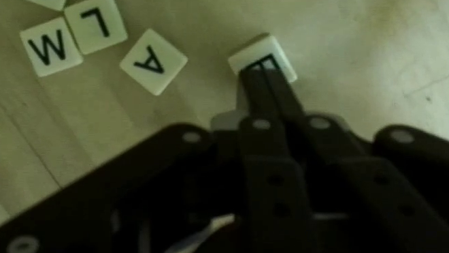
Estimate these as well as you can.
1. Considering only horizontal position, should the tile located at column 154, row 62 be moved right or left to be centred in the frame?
Right
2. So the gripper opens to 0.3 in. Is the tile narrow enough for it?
No
